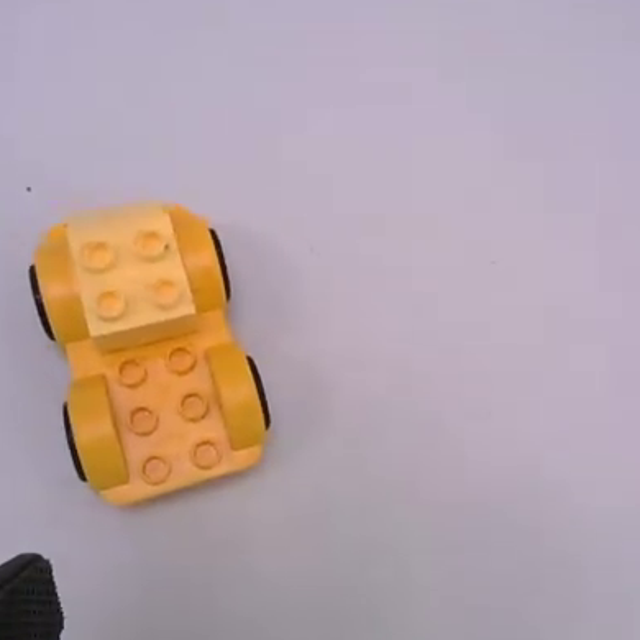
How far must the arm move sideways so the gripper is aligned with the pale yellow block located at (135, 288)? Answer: My estimate is 6.8 centimetres to the left.
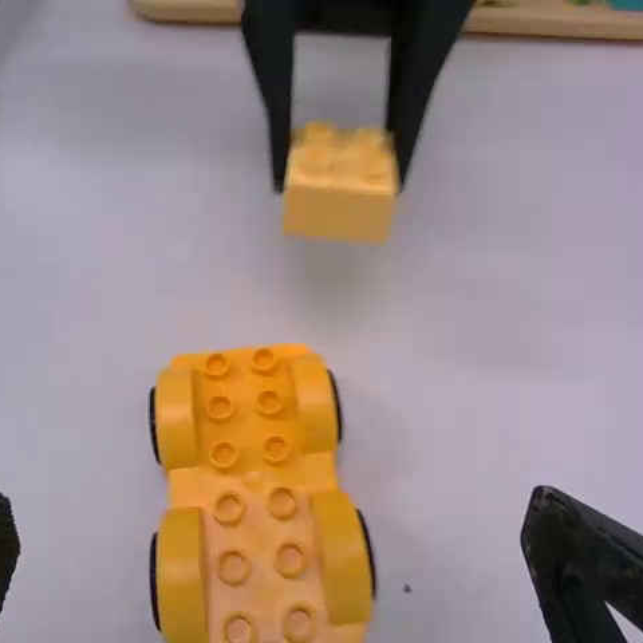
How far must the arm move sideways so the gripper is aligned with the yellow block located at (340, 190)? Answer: My estimate is 2.0 centimetres to the right.
